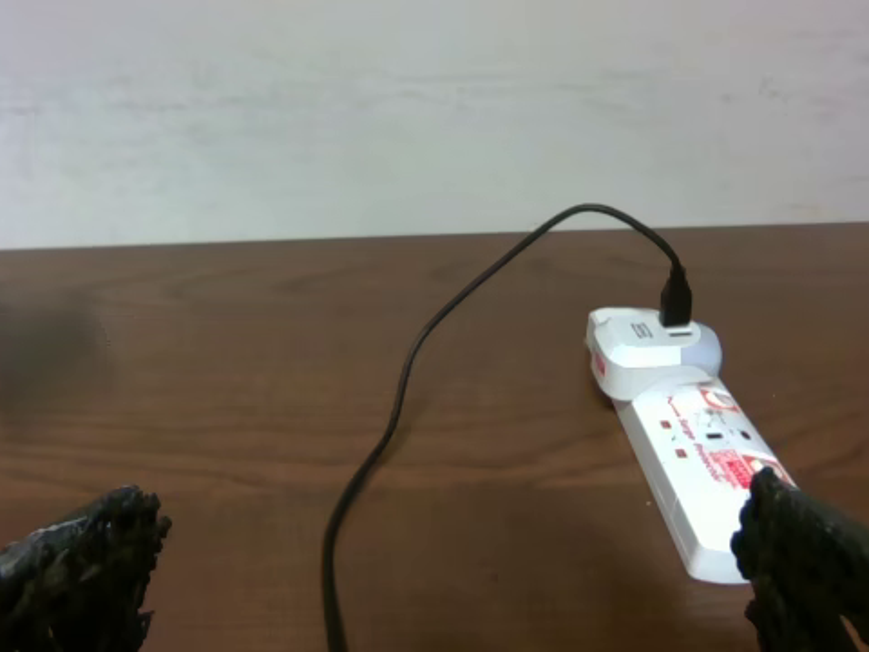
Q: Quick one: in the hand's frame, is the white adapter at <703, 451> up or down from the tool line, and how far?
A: down: 4.5 in
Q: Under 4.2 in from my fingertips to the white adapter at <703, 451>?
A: no
